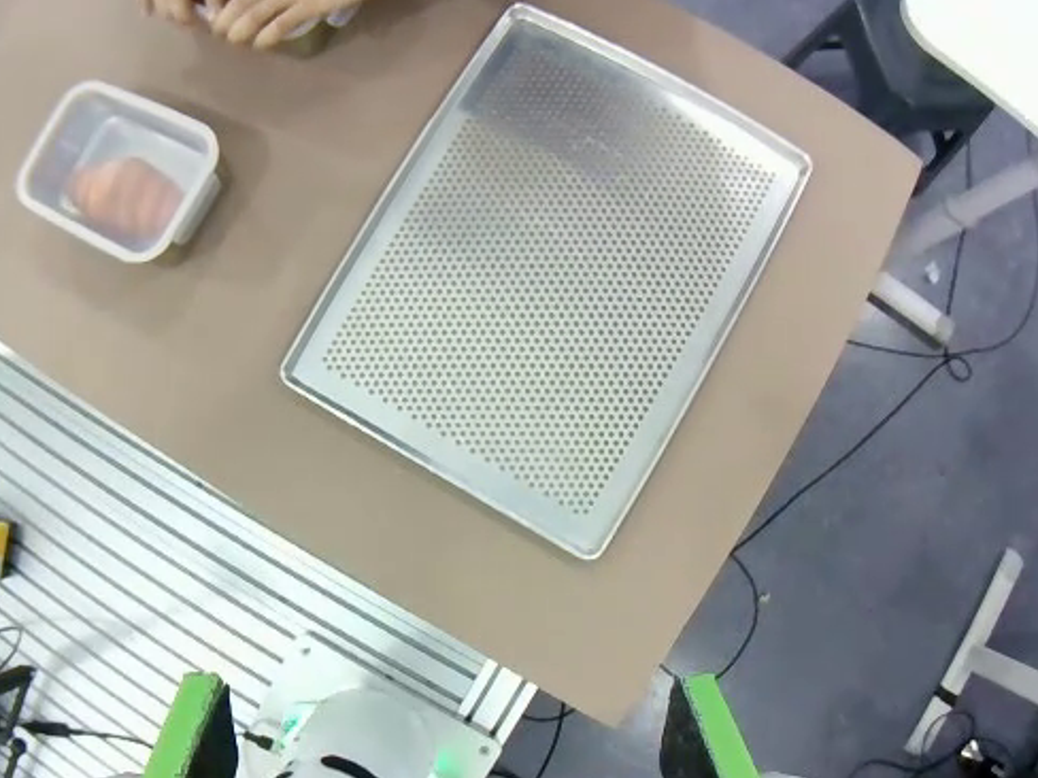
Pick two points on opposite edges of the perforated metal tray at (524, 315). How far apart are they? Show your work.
Physical span ≈ 30.8 cm
Opposite edges: (394, 181), (710, 365)
Span in pixels = √((710 − 394)² + (365 − 181)²) = 366 px
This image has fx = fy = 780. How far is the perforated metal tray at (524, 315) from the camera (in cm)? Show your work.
Depth = focal length × physical span ÷ span in pixels = 780 × 30.8 ÷ 366 = 65.6 cm
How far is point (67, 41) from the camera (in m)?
0.665
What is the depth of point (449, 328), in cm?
63.2
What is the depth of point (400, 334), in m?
0.636
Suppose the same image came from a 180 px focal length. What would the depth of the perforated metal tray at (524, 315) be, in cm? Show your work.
Depth = focal length × physical span ÷ span in pixels = 180 × 30.8 ÷ 366 = 15.1 cm
